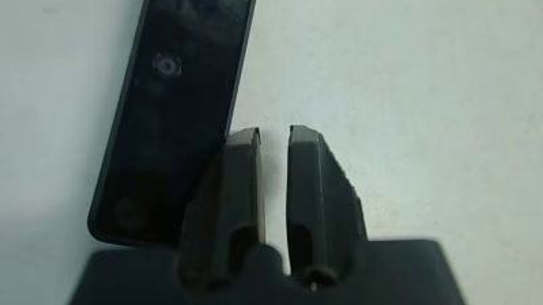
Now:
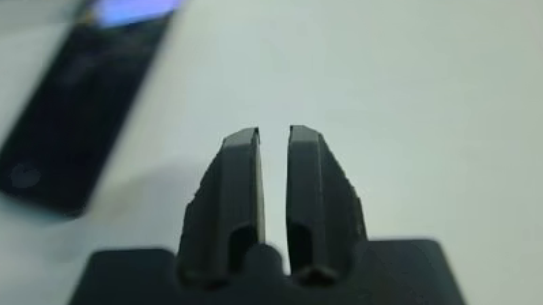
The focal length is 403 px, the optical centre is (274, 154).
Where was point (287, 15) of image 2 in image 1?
[366, 11]
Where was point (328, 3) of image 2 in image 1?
[420, 1]
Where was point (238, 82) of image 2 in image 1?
[291, 89]
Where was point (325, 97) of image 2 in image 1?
[393, 120]
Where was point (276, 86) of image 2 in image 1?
[336, 99]
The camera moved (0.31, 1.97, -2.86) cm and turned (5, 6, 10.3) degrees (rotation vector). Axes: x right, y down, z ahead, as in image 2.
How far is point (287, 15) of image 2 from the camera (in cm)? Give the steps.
Match in image 1: (366, 11)
Lens distortion: small
Without the rotation = (366, 11) rotated by (-5, -6, -10.3) degrees = (298, 41)
Parallax in y = 41 - 15 = 26 px
Pixels from centre = 41 - 154 = -113 px
Depth = (focal length × move down - pixels from centre × move ahead) / parallax = (403 × 1.97 - (-113) × (-2.86)) / 26 = (793.91 - 323.18) / 26 = 470.73 / 26 = 18.1 cm
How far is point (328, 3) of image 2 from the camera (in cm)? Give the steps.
Match in image 1: (420, 1)
Lens distortion: small
Without the rotation = (420, 1) rotated by (-5, -6, -10.3) degrees = (346, 25)
Parallax in y = 25 - 3 = 22 px
Pixels from centre = 25 - 154 = -129 px
Depth = (focal length × move down - pixels from centre × move ahead) / parallax = (403 × 1.97 - (-129) × (-2.86)) / 22 = (793.91 - 368.94) / 22 = 424.97 / 22 = 19.3 cm
